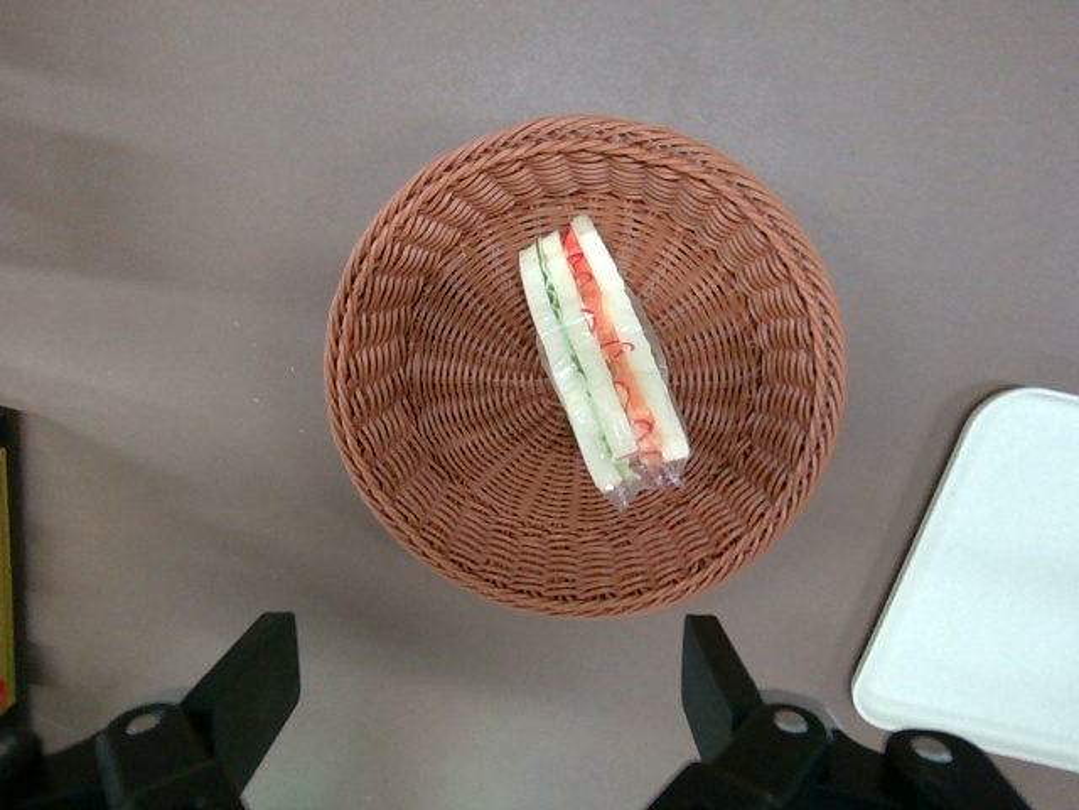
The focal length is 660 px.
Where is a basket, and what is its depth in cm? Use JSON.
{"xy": [437, 422], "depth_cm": 42.7}
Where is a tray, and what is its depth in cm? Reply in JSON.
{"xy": [995, 608], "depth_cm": 44.9}
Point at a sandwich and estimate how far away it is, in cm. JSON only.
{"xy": [604, 356], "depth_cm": 31.8}
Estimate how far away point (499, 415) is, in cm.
42.1
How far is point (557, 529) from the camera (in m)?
0.445
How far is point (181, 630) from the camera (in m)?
0.511
